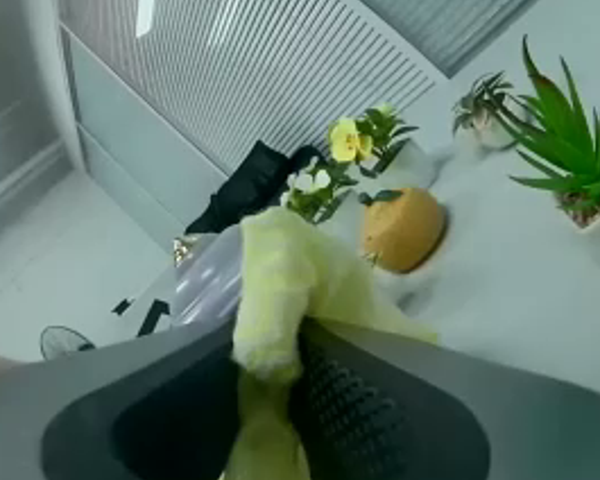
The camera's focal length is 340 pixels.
Tell me the distance from the camera to the cloth at (270, 410). Round it.
Answer: Around 0.11 metres.
distance from camera to the point at (277, 23)? Round it.
Answer: Around 0.84 metres.
Checking: how far is the cloth at (270, 410) from the point at (46, 243)? Round it.
Answer: Around 3.75 metres.
What's the distance from my viewpoint to the point at (553, 46)? Round it.
Answer: Around 0.36 metres.
What's the camera depth reading for the point at (431, 69)? Round it.
Answer: Around 0.73 metres.
